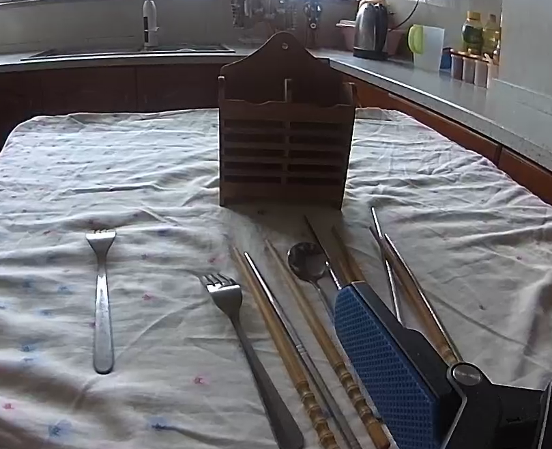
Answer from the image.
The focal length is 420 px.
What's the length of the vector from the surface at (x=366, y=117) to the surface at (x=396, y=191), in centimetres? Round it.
Estimated: 35 centimeters.
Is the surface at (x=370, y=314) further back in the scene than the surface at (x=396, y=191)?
no
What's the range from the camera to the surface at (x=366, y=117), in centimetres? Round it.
It's roughly 83 centimeters from the lens.
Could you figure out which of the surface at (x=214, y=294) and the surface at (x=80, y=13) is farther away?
The surface at (x=80, y=13) is the more distant one.
